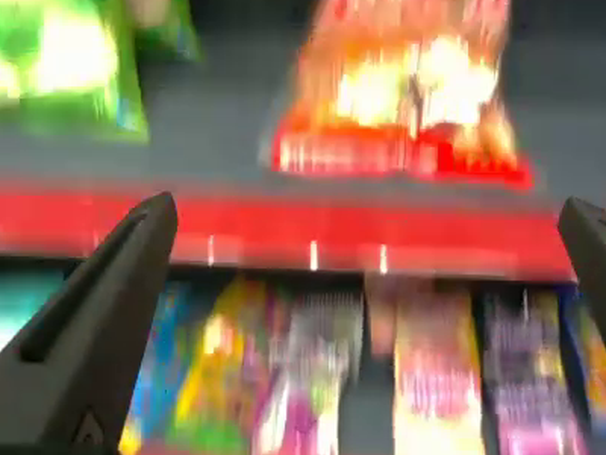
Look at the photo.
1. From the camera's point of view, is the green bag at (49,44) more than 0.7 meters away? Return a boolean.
false
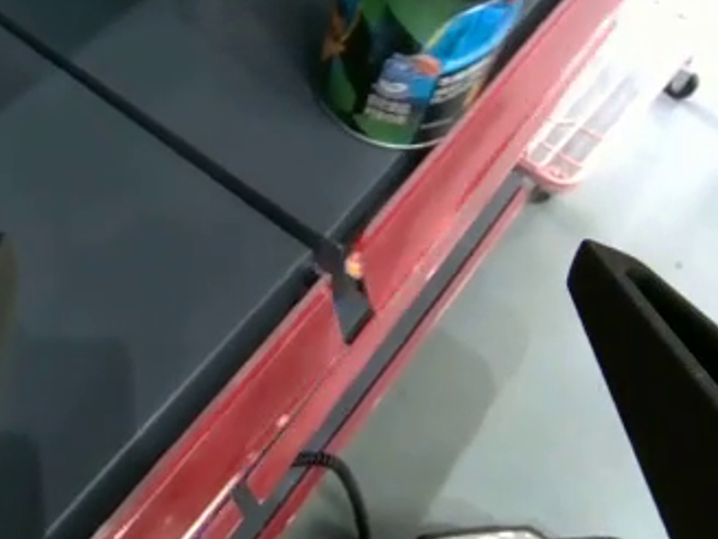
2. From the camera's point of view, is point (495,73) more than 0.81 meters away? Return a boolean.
false
